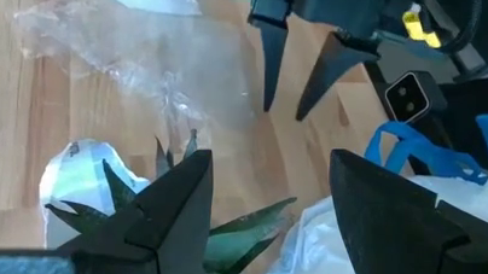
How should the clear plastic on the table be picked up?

Pinch a loose fold gently.

What is the current distance between the fingertips and the blue drawstring near (436, 149), in inches?

12.2

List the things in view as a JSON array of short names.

["wooden surface", "clear plastic", "pointed green leaves", "white plastic bag with blue drawstring", "white plastic around the leaves", "black gripper jaws", "second robot gripper", "black device with two round openings"]

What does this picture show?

A gripper's two black jaws reach over a wooden surface with pointed green leaves, clear plastic and a white bag, while another robot gripper points in from the top.

